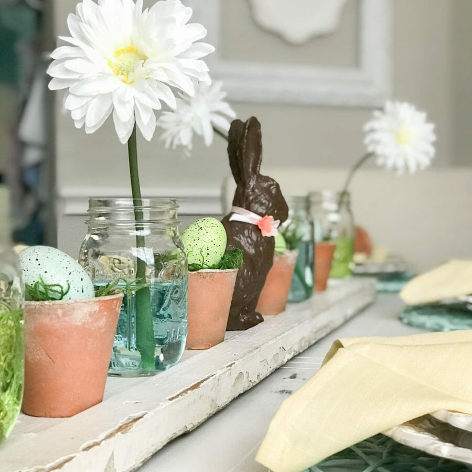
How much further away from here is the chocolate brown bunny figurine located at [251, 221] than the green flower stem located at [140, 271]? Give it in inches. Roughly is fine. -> My estimate is 7 inches.
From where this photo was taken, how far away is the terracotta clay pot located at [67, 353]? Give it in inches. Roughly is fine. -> Around 26 inches.
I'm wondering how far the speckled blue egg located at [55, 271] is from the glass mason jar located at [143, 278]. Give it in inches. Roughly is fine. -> Approximately 3 inches.
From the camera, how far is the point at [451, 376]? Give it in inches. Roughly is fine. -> It's 27 inches away.
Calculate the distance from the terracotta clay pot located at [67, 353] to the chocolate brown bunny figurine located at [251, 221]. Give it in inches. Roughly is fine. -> Looks like 12 inches.
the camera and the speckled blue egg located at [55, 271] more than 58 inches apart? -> no
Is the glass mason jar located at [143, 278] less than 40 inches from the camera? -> yes
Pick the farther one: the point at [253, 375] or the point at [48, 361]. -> The point at [253, 375].
